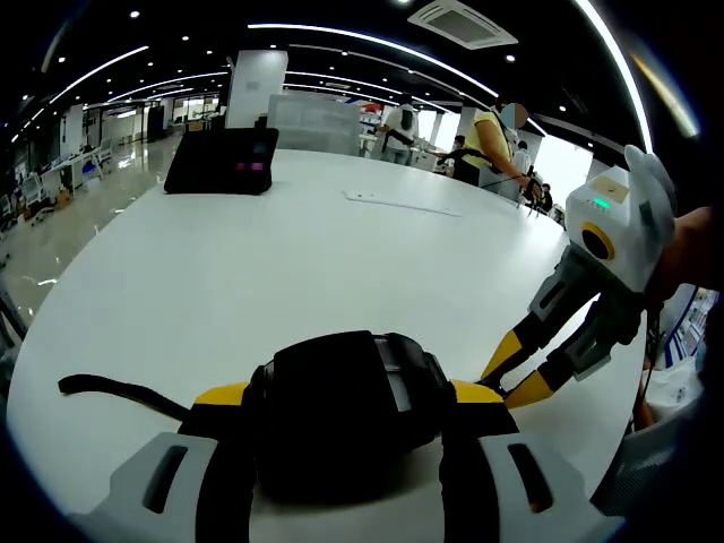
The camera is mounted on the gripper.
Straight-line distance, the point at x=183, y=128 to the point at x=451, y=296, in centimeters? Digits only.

613.7

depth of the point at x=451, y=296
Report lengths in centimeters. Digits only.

26.0

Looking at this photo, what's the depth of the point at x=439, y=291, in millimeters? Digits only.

265

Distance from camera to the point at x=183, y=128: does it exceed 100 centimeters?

yes

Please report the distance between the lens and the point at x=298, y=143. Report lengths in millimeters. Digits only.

958

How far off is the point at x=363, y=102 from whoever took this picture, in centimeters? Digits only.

511.3

